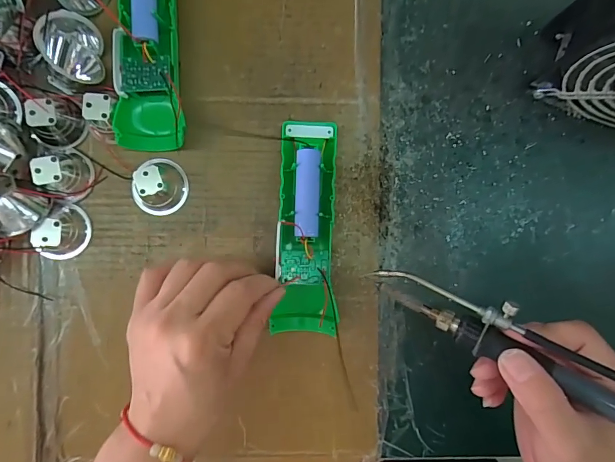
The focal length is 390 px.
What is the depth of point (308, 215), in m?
0.283
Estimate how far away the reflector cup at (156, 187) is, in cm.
29.6
